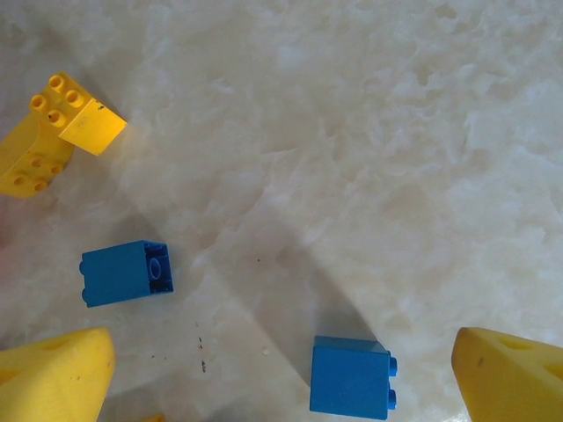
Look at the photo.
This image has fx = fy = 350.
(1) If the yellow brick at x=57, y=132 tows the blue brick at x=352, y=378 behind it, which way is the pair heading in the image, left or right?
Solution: left
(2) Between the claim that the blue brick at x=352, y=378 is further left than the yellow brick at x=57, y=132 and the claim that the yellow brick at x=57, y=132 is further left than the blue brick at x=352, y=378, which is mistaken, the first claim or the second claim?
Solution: the first claim
